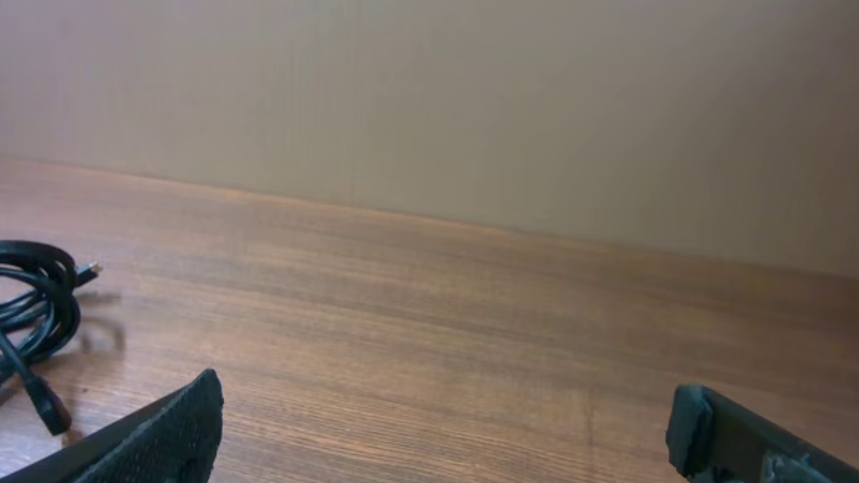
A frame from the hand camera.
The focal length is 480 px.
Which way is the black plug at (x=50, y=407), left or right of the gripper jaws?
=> left
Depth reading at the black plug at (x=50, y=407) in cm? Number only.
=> 28.3
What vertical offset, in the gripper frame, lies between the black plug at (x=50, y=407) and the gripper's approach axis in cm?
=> 14.2 down
